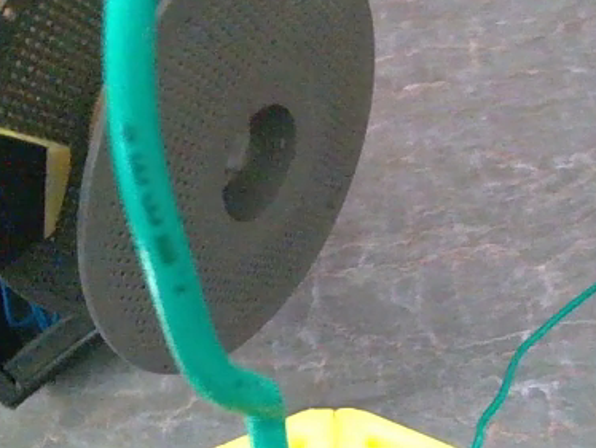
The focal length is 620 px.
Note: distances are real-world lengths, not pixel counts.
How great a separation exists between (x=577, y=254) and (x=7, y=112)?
1.039ft

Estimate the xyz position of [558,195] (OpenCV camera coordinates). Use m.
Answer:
(0.170, -0.019, 0.396)

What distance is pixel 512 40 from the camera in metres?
0.47

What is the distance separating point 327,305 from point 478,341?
10.0 centimetres

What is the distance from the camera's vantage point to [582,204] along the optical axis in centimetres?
38.7

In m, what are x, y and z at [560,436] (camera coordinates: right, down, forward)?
(0.140, 0.114, 0.327)

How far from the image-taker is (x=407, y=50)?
1.653 feet

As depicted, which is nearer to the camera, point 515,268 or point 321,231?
point 321,231

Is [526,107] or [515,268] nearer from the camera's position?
[515,268]

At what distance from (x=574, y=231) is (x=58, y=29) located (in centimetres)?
31.0

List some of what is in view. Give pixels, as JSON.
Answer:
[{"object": "spool", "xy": [233, 180]}]

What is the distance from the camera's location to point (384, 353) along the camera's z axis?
0.38m

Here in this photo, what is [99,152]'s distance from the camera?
18.4 centimetres

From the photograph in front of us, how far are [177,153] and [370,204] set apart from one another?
234 millimetres

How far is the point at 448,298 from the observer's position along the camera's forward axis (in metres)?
0.39

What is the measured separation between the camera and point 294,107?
267 mm

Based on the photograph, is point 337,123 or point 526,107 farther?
point 526,107

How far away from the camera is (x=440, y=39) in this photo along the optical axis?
49.8cm
